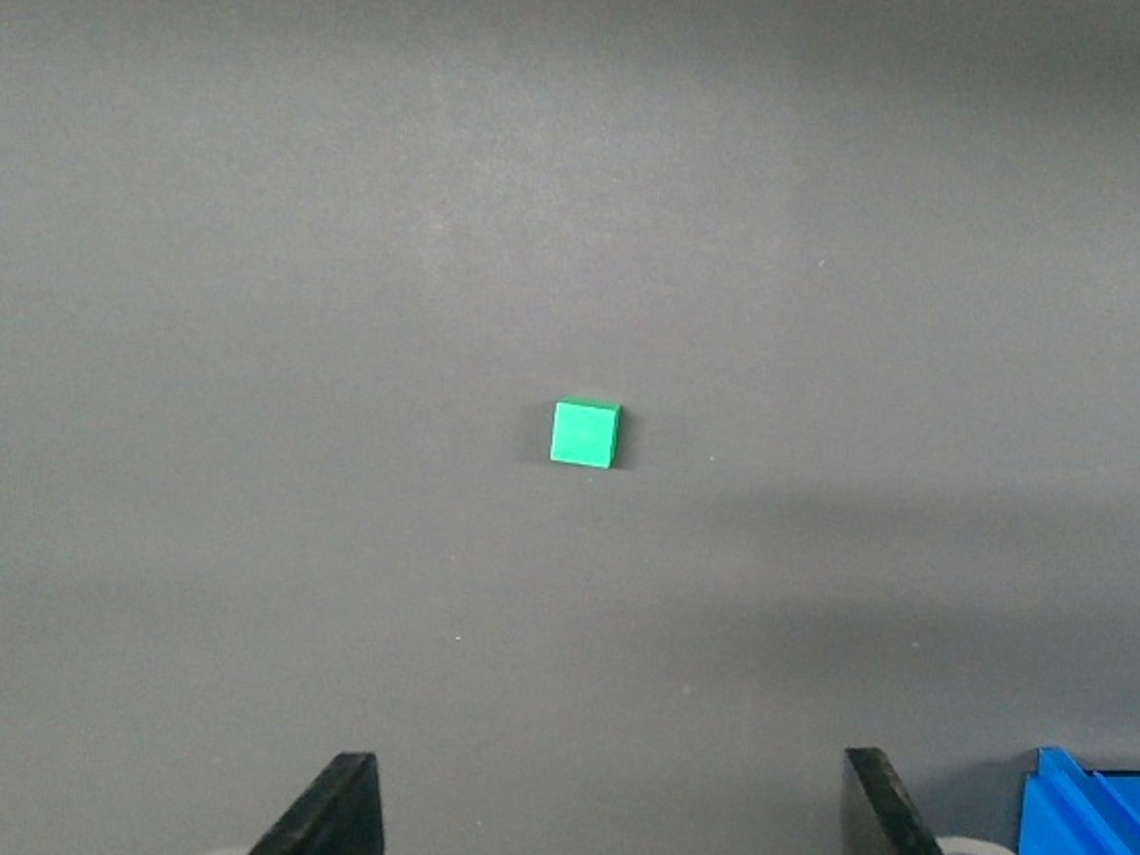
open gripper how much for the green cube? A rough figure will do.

That'd be about 4 centimeters.

